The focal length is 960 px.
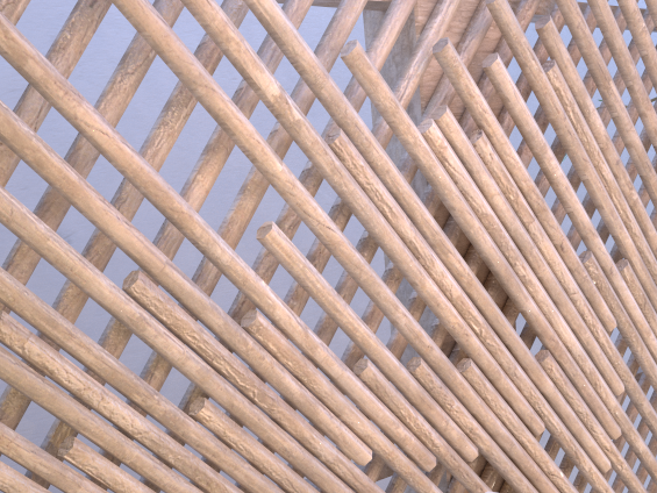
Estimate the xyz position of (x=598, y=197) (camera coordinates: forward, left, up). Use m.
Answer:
(2.13, -0.56, 0.10)

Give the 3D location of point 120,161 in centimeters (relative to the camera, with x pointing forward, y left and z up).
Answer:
(137, 26, 10)

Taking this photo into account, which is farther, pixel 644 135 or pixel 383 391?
pixel 644 135

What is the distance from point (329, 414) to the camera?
159cm

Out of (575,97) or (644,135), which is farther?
(644,135)

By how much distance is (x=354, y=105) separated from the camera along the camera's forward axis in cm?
174

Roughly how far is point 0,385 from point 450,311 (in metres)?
1.60

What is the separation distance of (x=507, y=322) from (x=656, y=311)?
0.58m

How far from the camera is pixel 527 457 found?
6.40ft

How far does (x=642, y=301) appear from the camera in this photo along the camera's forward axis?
225 centimetres

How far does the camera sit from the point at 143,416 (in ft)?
4.46

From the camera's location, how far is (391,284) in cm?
178

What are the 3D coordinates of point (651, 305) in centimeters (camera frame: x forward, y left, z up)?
(229, -74, -12)

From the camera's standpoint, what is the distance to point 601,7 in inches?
83.5

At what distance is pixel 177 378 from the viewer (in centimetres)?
319

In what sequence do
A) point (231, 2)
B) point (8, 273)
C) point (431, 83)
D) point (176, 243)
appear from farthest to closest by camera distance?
point (431, 83)
point (231, 2)
point (176, 243)
point (8, 273)

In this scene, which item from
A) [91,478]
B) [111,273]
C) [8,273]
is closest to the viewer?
[8,273]

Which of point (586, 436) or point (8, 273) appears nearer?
point (8, 273)

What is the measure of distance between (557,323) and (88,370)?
1030mm

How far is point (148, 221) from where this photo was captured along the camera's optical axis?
3173mm

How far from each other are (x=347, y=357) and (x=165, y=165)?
164 centimetres

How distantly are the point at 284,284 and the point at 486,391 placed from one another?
1.66 metres

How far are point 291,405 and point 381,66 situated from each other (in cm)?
57
